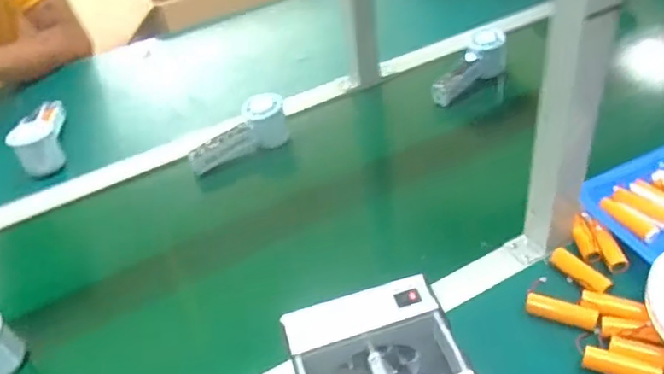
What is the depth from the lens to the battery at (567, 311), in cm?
66.0
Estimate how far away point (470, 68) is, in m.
0.984
